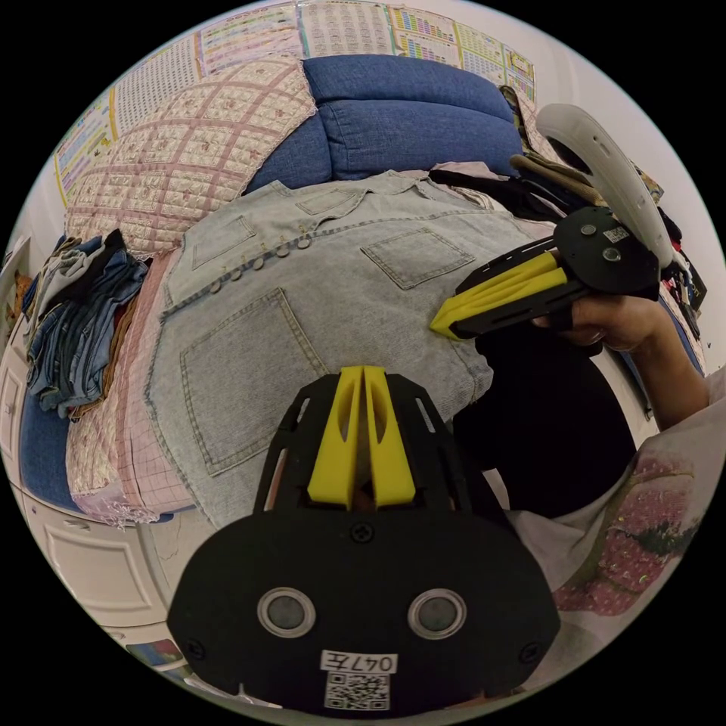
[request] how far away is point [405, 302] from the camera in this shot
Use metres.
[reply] ~0.361 m
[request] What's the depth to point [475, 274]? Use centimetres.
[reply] ~29.7 cm
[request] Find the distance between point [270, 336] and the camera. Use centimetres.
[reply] ~33.8 cm
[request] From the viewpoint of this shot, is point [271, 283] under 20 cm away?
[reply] nope
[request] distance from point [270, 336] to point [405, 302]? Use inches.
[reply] ~9.5 in
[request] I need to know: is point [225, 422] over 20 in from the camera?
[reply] nope
